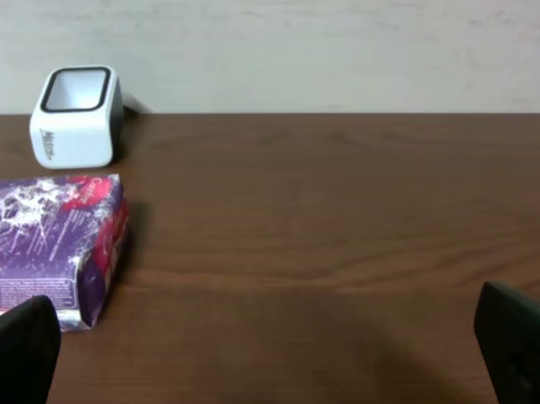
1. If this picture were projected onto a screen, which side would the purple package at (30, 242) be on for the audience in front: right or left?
Left.
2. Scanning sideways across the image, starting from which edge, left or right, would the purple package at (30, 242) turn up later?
Right.
